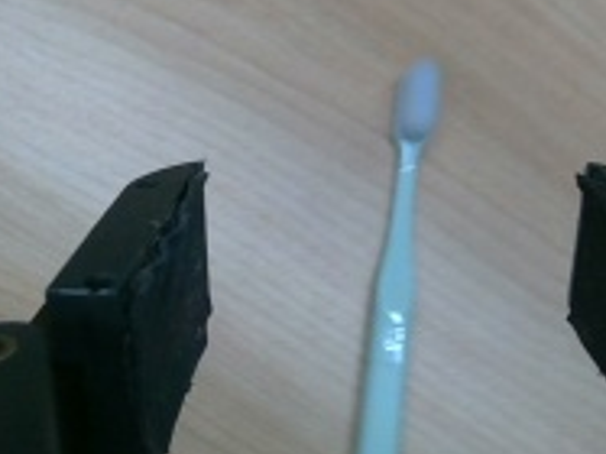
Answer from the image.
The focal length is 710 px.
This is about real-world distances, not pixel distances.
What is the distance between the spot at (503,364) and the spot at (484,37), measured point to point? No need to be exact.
Approximately 119 mm
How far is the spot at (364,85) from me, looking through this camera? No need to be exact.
Approximately 244 mm
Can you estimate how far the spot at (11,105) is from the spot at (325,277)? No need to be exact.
Approximately 114 mm
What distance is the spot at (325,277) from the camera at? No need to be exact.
Approximately 226 mm
